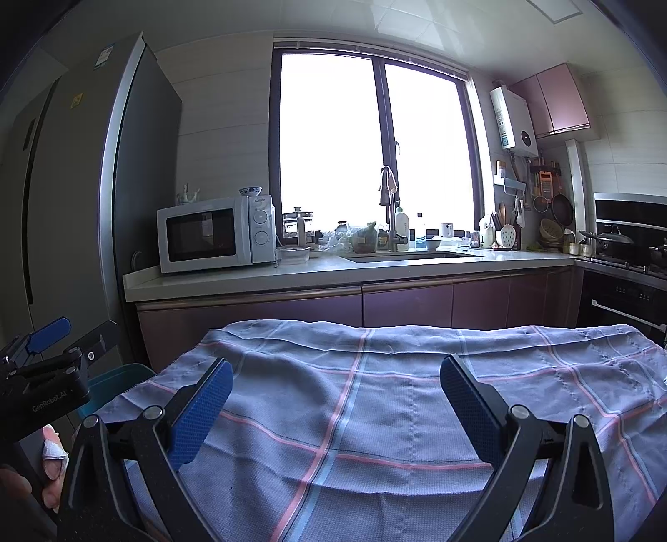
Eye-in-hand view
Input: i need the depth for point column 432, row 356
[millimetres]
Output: 360 millimetres
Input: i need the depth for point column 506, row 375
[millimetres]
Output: 284 millimetres
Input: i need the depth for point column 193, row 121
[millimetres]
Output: 985 millimetres
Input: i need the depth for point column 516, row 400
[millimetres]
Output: 228 millimetres
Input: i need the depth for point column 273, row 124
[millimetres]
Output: 1174 millimetres
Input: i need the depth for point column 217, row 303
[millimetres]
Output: 669 millimetres
